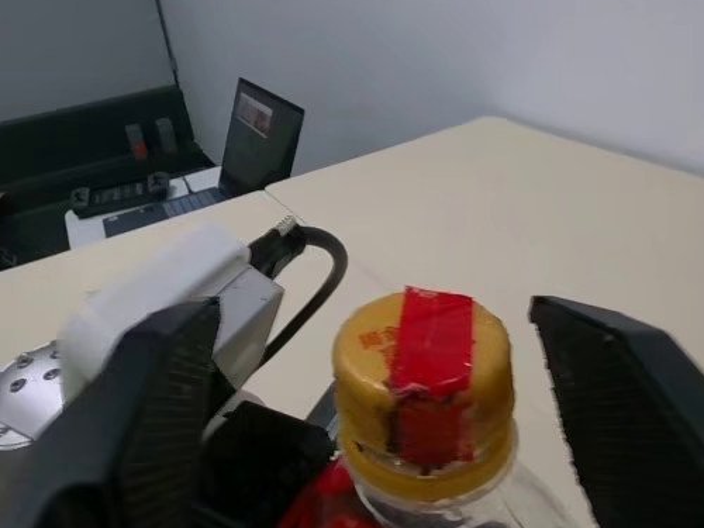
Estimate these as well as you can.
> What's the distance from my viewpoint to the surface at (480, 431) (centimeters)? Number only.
7.9
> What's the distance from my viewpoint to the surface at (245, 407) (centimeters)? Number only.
15.8
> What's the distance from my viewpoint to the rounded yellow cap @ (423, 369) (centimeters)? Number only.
7.8
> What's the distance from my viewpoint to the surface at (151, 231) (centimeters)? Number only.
68.3
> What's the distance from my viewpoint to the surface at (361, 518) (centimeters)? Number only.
10.5
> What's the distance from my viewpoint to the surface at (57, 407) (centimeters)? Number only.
18.5
